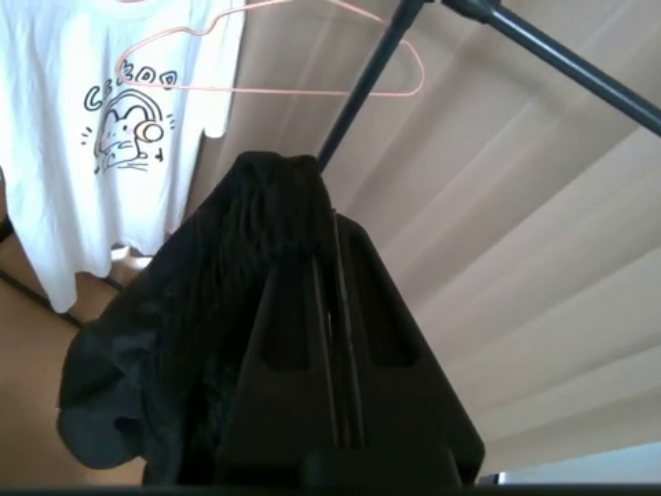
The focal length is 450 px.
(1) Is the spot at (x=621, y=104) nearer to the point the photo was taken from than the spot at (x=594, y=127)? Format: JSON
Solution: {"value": true}
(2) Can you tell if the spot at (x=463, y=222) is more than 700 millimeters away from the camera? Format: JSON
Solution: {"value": true}
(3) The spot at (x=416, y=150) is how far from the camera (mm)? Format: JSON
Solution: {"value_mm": 851}
